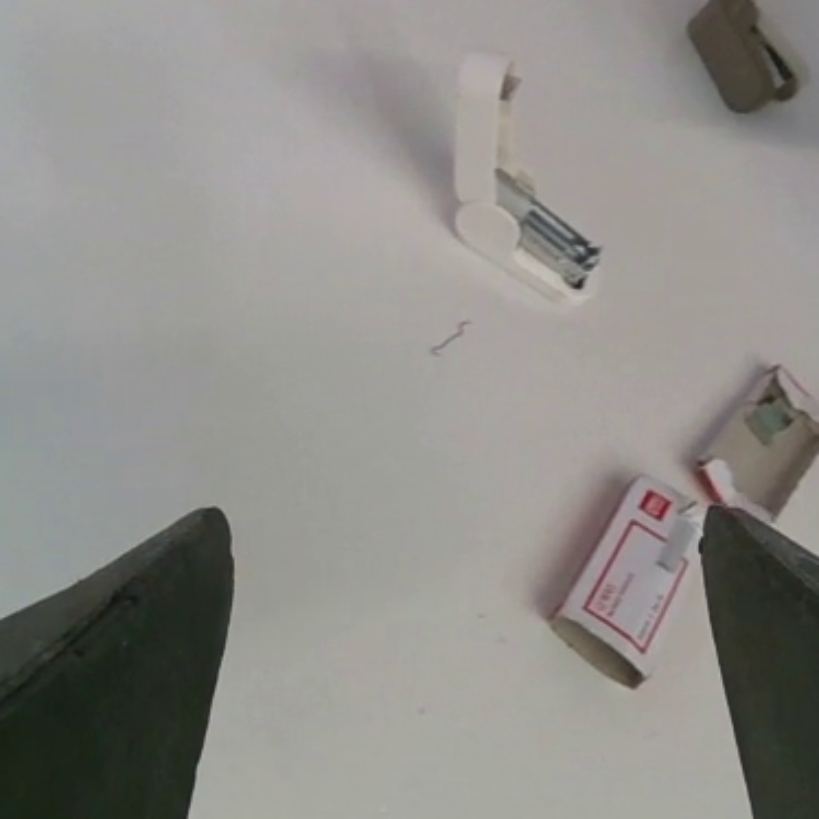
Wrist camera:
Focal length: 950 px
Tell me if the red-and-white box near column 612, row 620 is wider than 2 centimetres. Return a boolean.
True
